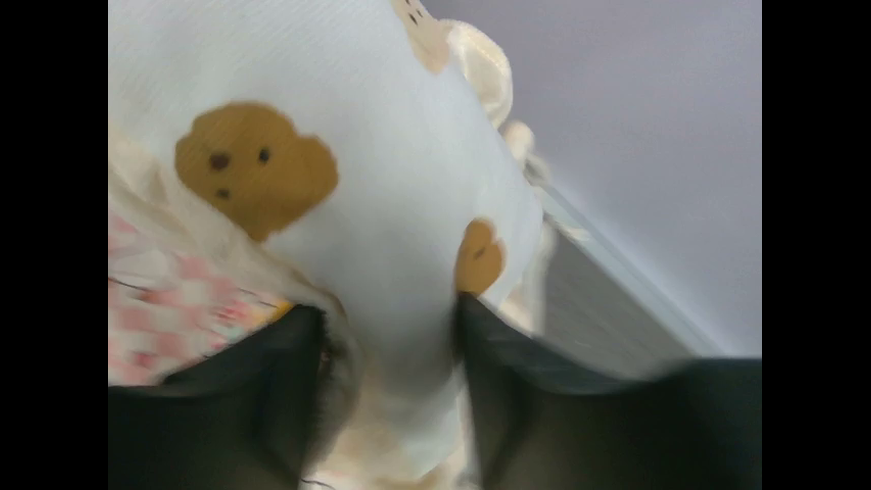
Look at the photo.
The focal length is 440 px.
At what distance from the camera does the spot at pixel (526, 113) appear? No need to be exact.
36 centimetres.
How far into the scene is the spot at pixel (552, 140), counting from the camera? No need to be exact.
37 centimetres.
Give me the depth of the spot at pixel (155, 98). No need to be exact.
10 centimetres.
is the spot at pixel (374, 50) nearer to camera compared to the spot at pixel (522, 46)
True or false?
True.
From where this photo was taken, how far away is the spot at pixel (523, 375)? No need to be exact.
8 centimetres.
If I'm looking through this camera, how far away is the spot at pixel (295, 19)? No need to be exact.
10 centimetres.
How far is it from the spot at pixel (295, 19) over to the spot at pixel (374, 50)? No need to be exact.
2 centimetres.
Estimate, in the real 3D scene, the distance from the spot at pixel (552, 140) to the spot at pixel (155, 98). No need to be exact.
32 centimetres.
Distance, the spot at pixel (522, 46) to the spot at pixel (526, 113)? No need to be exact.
6 centimetres.
